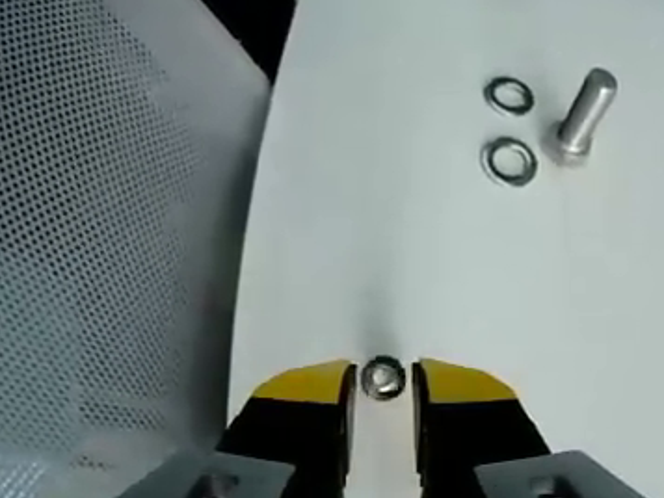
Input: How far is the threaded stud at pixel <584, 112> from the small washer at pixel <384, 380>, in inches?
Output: approx 6.8 inches
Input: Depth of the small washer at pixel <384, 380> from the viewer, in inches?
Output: Around 5.0 inches.
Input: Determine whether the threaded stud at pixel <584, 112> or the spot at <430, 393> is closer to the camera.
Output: I'd say the spot at <430, 393>.
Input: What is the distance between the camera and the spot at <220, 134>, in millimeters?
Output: Its depth is about 233 millimeters.
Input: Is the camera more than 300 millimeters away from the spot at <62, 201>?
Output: No.
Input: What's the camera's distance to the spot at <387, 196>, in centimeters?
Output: Somewhere near 21.9 centimeters.
